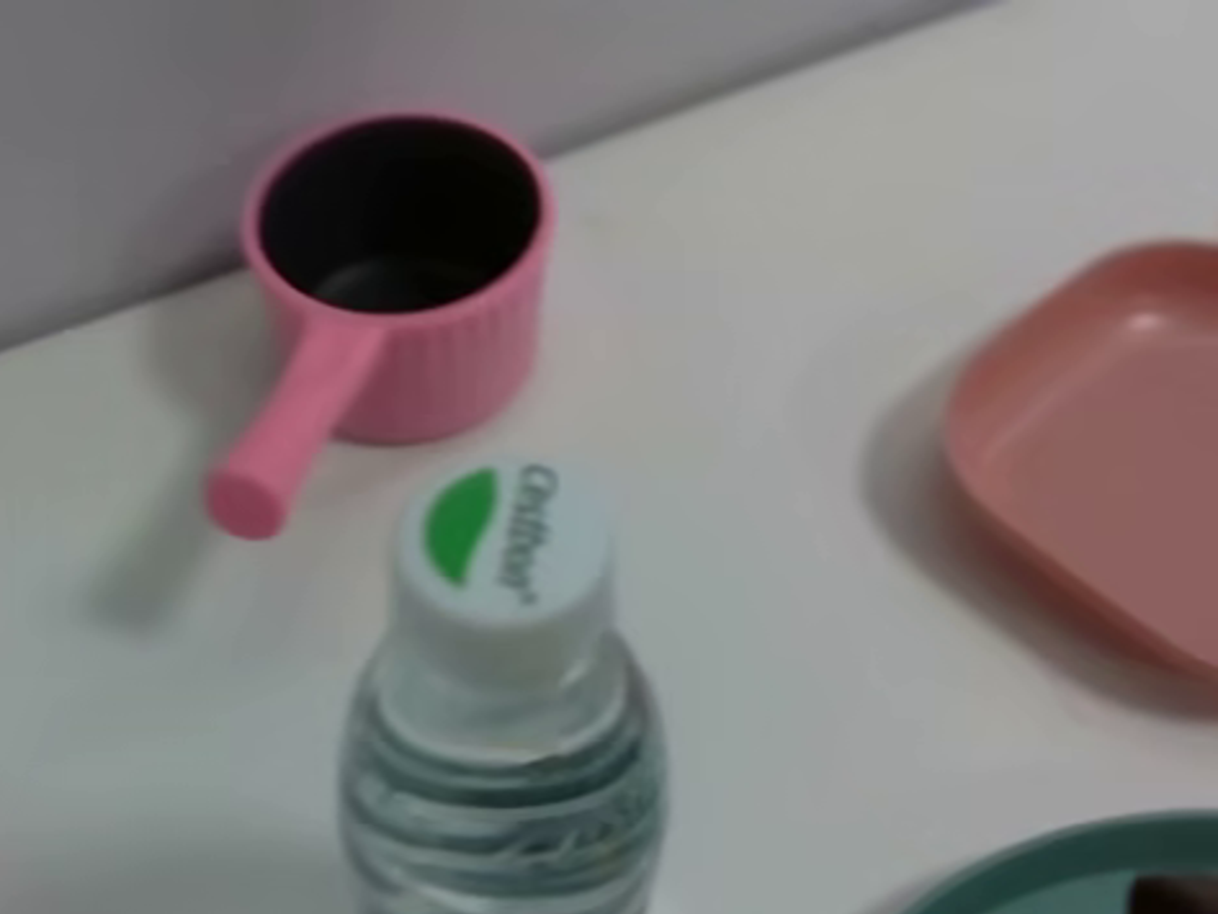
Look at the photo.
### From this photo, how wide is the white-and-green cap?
Maybe 3.5 cm.

